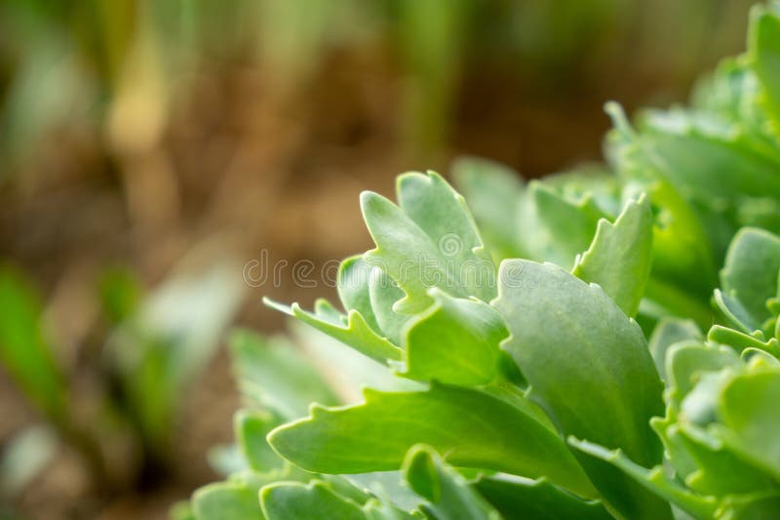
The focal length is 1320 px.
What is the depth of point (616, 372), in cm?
22.3
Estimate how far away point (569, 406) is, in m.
0.222
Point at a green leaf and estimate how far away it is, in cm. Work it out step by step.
Location: (432, 425)
Opposite edges: (277, 428), (569, 452)
Size in the image = sqrt((569 - 277)**2 + (452 - 428)**2) = 293 px
Physical size ~ 5.0 cm
Depth = focal length * physical size / size in the image = 1320 * 5.0 / 293 = 22.5 cm
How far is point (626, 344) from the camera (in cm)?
22.2
